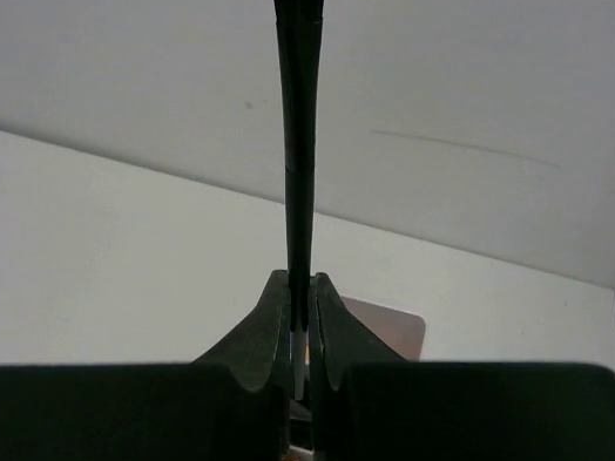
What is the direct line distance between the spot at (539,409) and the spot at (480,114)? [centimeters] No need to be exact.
About 41 centimeters apart.
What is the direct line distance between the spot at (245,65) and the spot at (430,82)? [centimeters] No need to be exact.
About 18 centimeters apart.
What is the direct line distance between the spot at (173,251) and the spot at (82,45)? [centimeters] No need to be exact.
About 24 centimeters apart.
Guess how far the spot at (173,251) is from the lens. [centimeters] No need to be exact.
52 centimeters or so.
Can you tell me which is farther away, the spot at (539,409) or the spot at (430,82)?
The spot at (430,82) is farther.
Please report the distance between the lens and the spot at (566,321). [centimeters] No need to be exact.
The depth is 48 centimeters.
